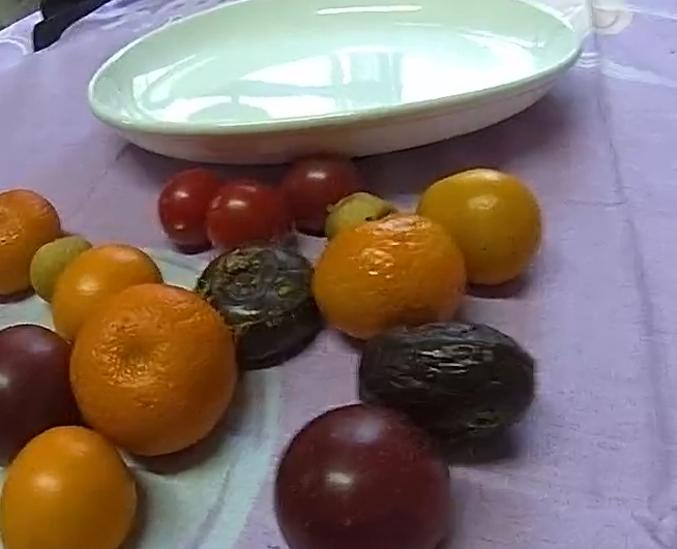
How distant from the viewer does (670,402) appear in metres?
0.156

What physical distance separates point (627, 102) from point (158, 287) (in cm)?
24.9

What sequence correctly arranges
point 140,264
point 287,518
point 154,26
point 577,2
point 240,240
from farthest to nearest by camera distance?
point 154,26, point 577,2, point 240,240, point 140,264, point 287,518

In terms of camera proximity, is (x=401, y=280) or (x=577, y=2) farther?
(x=577, y=2)

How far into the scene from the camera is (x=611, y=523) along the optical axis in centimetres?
13.2

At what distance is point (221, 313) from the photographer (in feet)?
0.608

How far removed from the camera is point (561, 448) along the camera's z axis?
0.496 ft

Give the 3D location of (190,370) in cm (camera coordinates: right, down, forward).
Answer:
(-3.7, 2.3, 15.3)

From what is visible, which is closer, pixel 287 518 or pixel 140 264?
pixel 287 518

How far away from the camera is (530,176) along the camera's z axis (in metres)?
0.254

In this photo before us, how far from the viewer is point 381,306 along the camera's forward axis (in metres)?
0.169

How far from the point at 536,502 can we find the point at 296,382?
0.252 feet

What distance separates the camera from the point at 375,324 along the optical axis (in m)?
0.171

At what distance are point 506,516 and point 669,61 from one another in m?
0.315

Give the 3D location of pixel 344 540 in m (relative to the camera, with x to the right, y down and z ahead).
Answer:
(0.000, 0.051, 0.116)

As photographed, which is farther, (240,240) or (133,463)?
(240,240)

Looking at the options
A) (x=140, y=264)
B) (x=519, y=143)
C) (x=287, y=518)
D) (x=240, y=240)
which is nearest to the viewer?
(x=287, y=518)

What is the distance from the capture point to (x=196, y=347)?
156mm

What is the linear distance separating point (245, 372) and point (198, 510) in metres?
0.047

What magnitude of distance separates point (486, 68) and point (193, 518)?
0.276 m

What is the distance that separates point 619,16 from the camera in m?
0.394

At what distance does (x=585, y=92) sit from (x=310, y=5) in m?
0.205

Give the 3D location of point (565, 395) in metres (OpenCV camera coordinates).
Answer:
(0.062, 0.032, 0.164)
